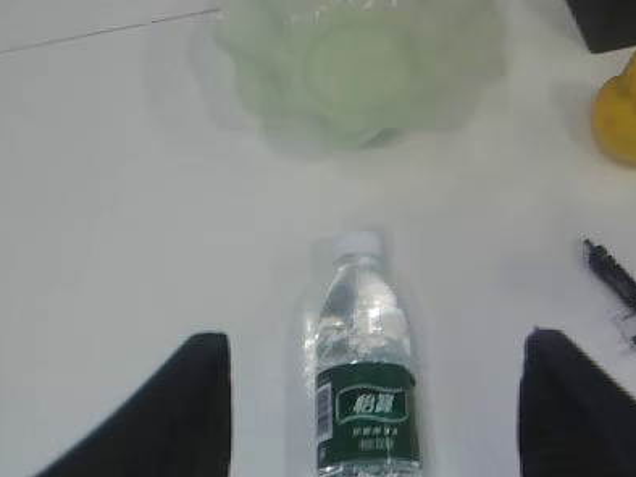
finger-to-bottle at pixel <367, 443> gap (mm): 343
